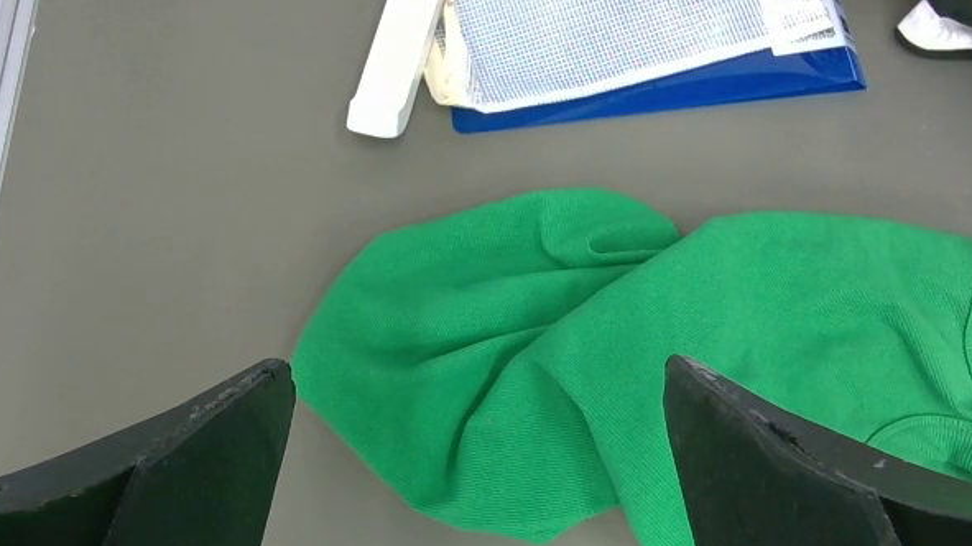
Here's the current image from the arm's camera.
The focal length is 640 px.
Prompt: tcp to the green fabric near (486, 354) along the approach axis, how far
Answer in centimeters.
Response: 9.6 cm

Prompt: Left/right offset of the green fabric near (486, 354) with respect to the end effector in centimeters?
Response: right: 0.6 cm

